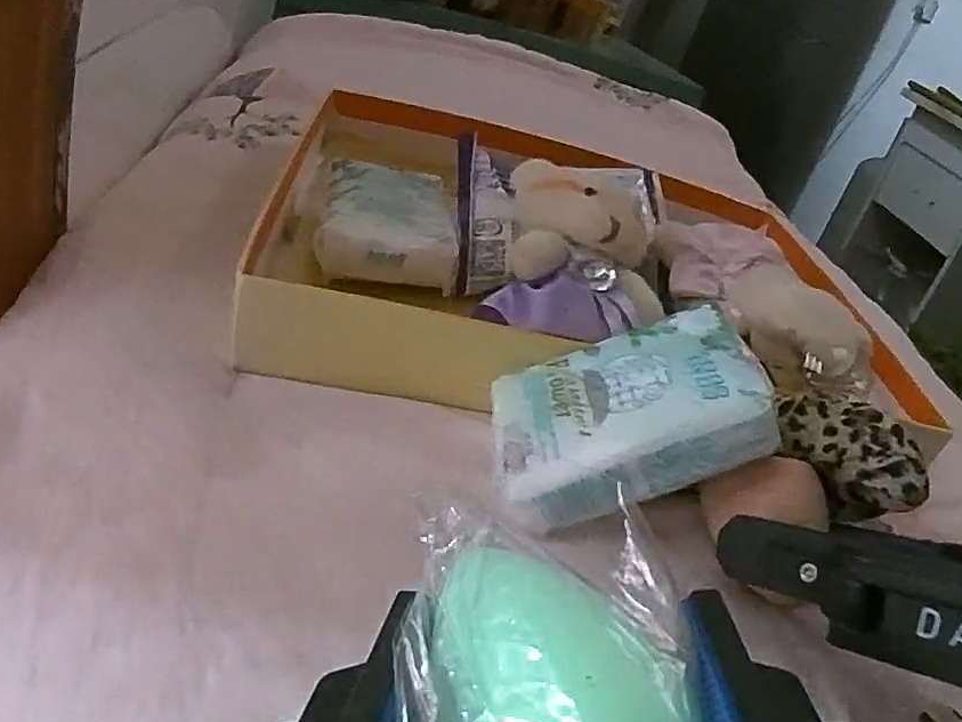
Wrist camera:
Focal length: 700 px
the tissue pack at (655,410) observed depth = 183 millimeters
